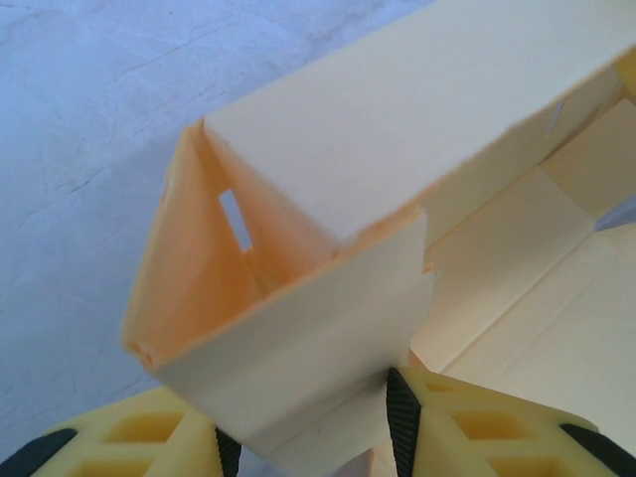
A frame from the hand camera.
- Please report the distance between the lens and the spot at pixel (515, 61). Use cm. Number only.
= 6.5
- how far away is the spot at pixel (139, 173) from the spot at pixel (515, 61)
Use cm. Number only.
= 14.8
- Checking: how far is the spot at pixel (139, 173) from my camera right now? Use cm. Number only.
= 16.6
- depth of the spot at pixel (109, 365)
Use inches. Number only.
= 5.4
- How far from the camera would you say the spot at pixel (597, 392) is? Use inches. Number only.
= 5.8
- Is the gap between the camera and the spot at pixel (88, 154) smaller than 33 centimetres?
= Yep
